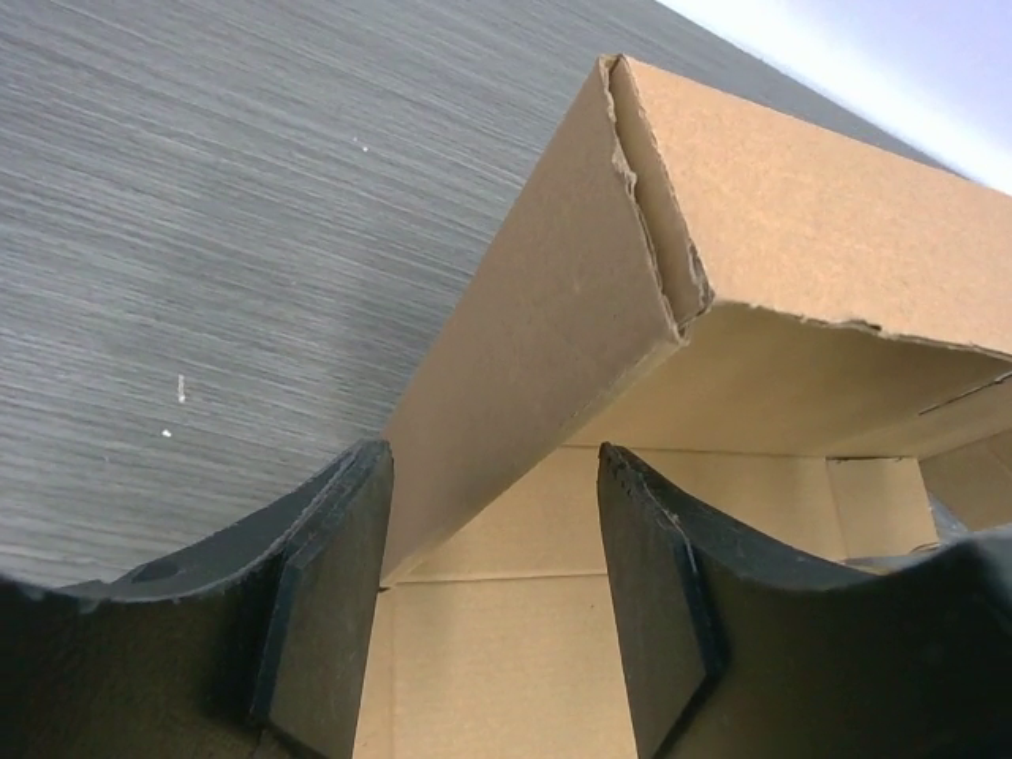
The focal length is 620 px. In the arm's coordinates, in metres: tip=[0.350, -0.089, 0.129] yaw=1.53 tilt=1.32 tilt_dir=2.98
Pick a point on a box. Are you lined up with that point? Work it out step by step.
Box: at (721, 288)
Spot straight below the gripper: (493, 458)
Error right in the picture ≈ 0.007 m
Error up in the picture ≈ 0.006 m
Picture right, in the arm's axes = (cos(yaw), sin(yaw)) = (cos(1.53), sin(1.53)) = (0.041, 0.999)
Picture up, in the arm's axes = (-sin(yaw), cos(yaw)) = (-0.999, 0.041)
Move = error right · picture right + error up · picture up = 0.007 · (0.041, 0.999) + 0.006 · (-0.999, 0.041) = (-0.006, 0.007) m
Target = tip + move = (0.350, -0.089) + (-0.006, 0.007) = (0.344, -0.082) m
Length of the move = √((-0.006)² + 0.007²) = 0.009 m
Lined up (within 0.02 m)? 0.009 < 0.02, so yes
